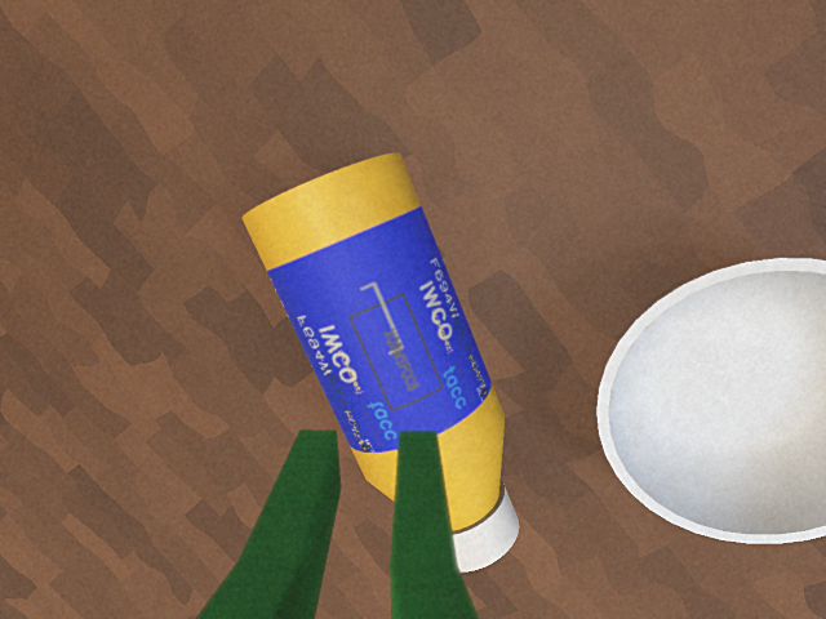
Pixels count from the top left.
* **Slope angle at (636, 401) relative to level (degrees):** 41
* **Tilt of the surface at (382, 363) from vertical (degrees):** 77
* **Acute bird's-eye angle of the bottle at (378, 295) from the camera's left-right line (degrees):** 67
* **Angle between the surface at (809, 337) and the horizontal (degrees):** 21
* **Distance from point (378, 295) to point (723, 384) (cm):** 11
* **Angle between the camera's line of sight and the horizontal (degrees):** 69
